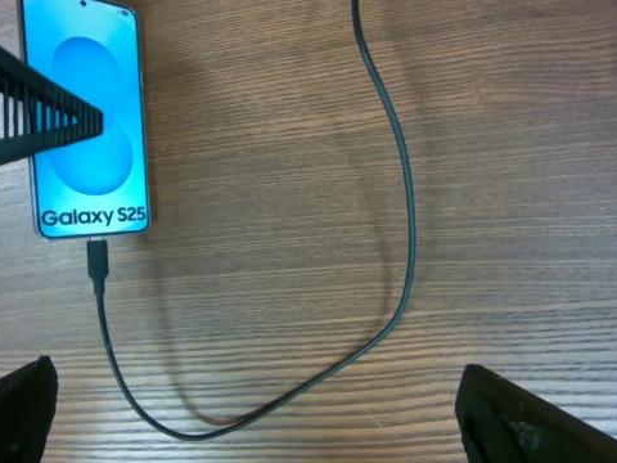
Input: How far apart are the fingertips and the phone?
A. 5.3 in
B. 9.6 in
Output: B
